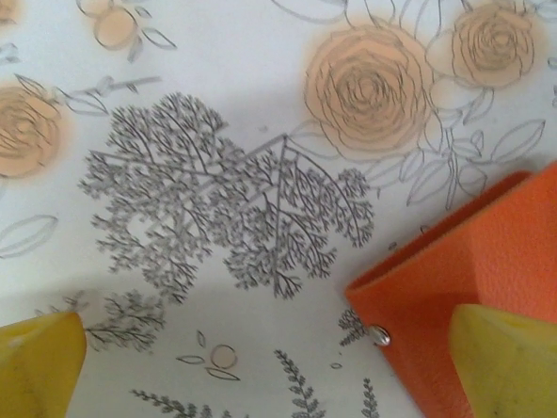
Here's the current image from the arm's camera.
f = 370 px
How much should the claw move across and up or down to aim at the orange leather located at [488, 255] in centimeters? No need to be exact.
Right 6 cm, up 1 cm

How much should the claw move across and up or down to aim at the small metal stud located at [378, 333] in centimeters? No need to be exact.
Right 3 cm, down 1 cm

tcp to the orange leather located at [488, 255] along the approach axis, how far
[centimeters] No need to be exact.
Roughly 1 cm

